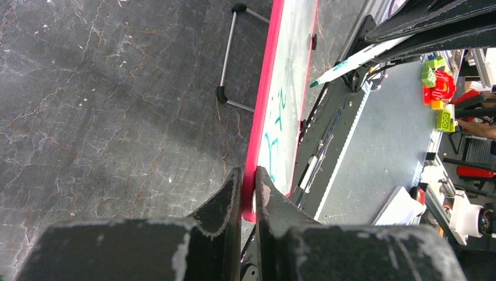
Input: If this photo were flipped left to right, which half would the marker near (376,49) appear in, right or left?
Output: left
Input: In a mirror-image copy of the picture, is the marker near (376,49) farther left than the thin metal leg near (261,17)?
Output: yes
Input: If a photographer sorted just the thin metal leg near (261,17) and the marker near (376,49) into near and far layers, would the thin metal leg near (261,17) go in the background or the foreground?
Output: the background
